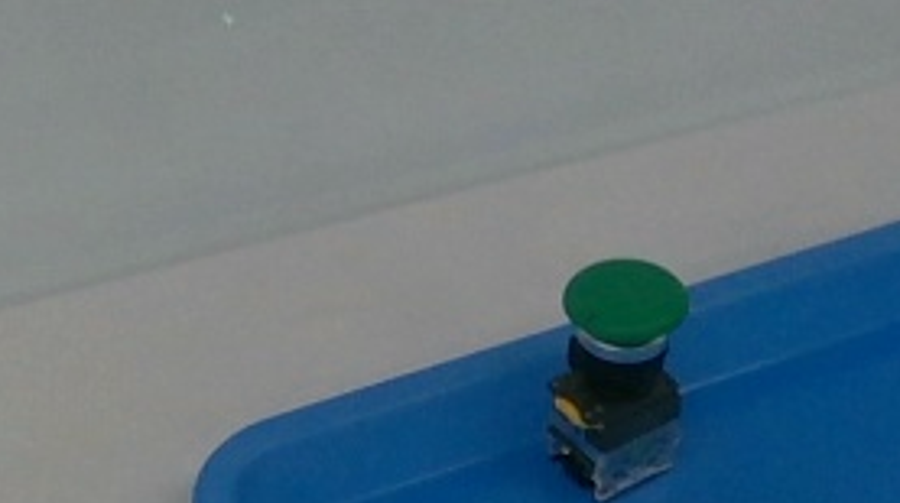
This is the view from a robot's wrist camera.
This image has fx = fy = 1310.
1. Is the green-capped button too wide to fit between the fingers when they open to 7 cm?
No
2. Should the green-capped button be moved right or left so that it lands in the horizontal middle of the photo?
left
